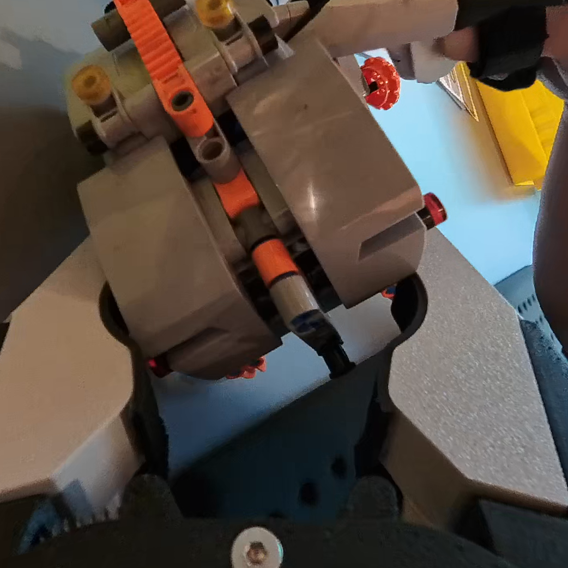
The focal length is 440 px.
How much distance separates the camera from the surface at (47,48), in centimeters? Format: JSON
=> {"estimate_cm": 15.2}
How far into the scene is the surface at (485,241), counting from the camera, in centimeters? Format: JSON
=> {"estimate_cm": 48.0}
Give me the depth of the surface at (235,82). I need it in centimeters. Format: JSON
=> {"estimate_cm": 9.2}
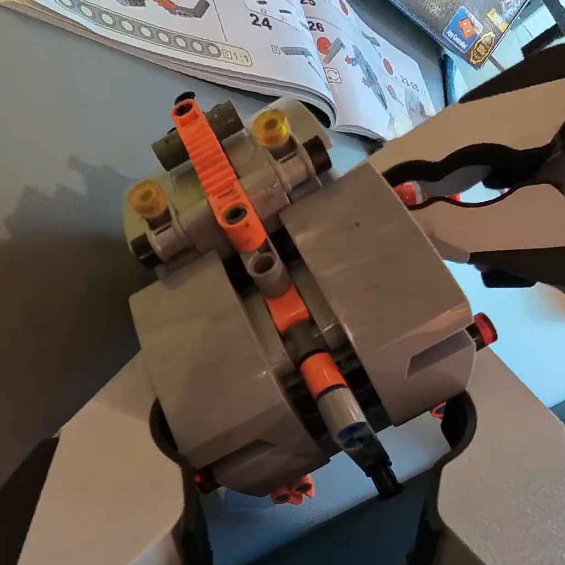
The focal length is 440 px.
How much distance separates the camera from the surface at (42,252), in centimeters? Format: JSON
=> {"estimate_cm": 15.5}
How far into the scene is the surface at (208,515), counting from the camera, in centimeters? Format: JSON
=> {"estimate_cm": 14.6}
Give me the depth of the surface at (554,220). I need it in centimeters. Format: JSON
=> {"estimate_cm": 17.1}
